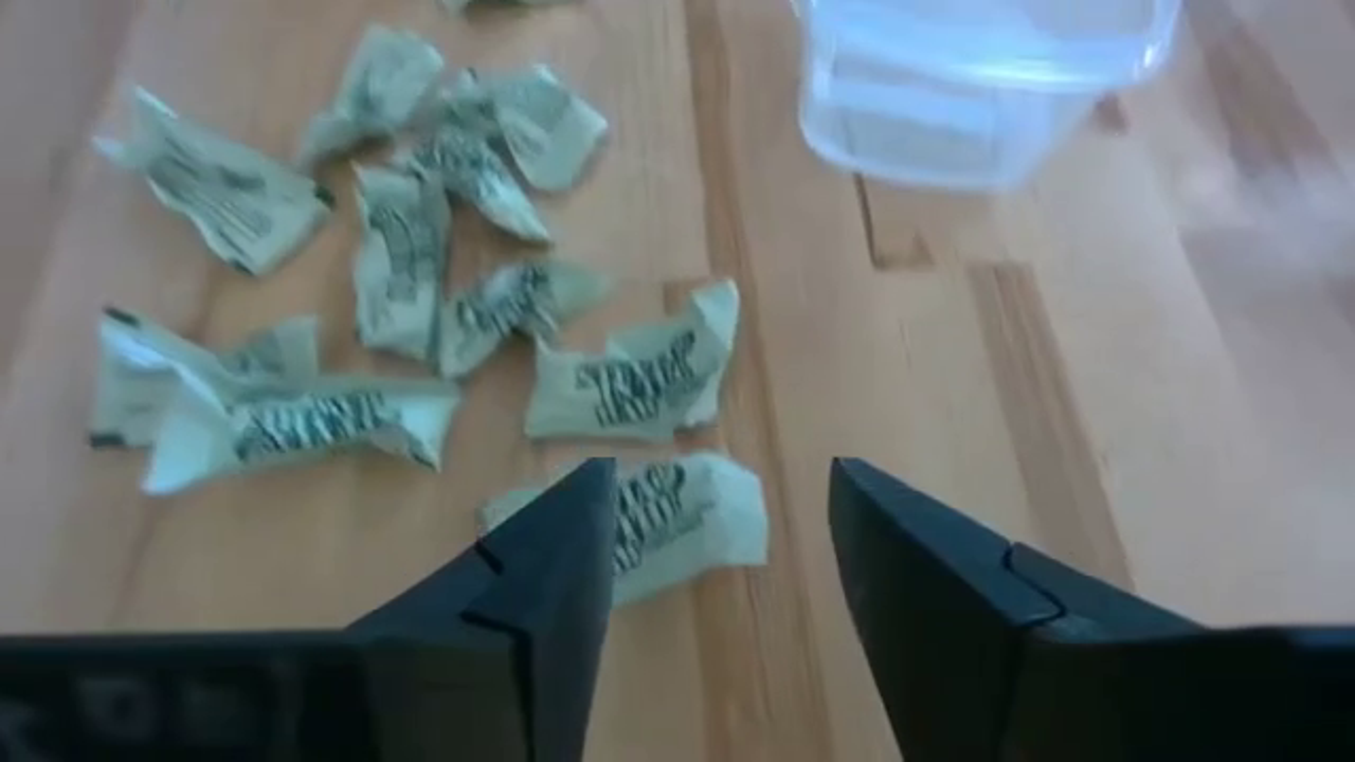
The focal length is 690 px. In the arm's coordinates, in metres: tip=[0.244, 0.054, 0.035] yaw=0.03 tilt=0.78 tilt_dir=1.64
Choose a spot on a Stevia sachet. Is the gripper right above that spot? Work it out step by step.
Stevia sachet: pixel (634, 515)
Where the gripper would land: (735, 537)
Error right in the image ≈ -0.021 m
Error up in the image ≈ 0.007 m
Image right, in the arm's axes = (cos(yaw), sin(yaw)) = (cos(0.03), sin(0.03)) = (1.000, 0.030)
Image up, in the arm's axes = (-sin(yaw), cos(yaw)) = (-0.030, 1.000)
Move = error right * image right + error up * image up = -0.021 * (1.000, 0.030) + 0.007 * (-0.030, 1.000) = (-0.021, 0.006) m
Goal = tip + move = (0.244, 0.054) + (-0.021, 0.006) = (0.223, 0.060) m
Distance to move = sqrt((-0.021)^2 + 0.006^2) = 0.022 m
Lined up (within 0.02 m)? 0.022 >= 0.02, so no
